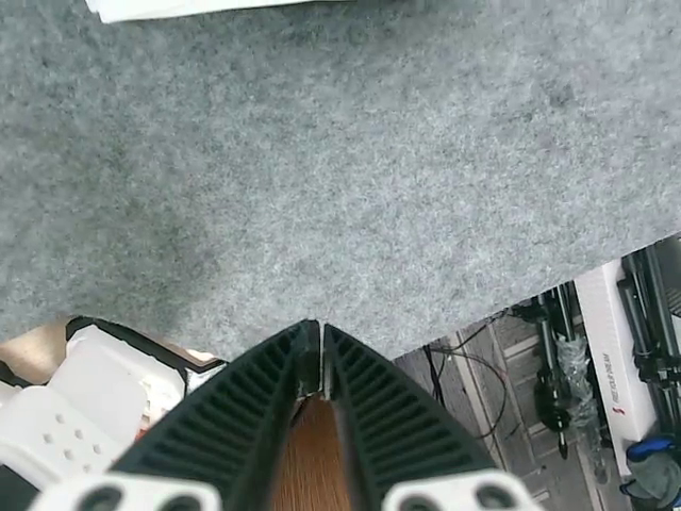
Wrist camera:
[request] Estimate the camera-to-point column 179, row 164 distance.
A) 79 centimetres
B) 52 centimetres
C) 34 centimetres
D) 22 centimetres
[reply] D)
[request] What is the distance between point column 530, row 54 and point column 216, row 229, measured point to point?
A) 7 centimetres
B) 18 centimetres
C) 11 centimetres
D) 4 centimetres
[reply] B)
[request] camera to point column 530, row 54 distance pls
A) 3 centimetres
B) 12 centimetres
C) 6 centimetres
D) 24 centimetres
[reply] D)
